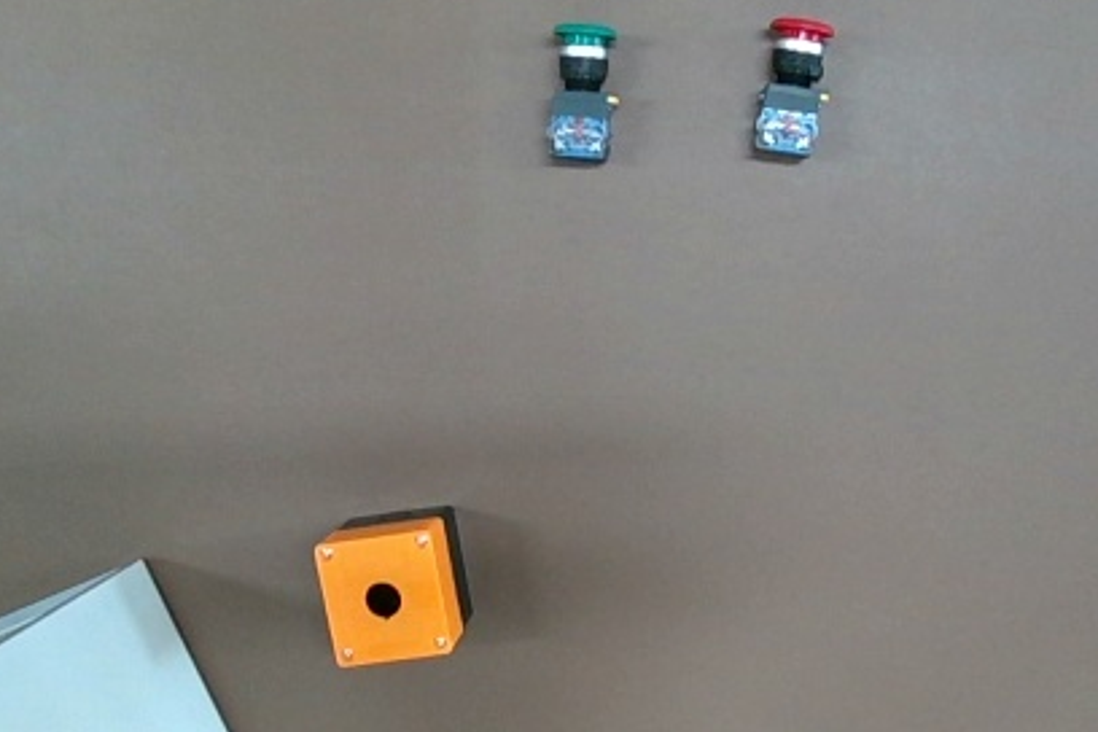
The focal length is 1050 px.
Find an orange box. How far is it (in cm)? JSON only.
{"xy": [391, 577], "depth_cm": 62.6}
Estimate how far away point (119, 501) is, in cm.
68.7
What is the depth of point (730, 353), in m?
0.665
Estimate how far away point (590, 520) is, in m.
0.684
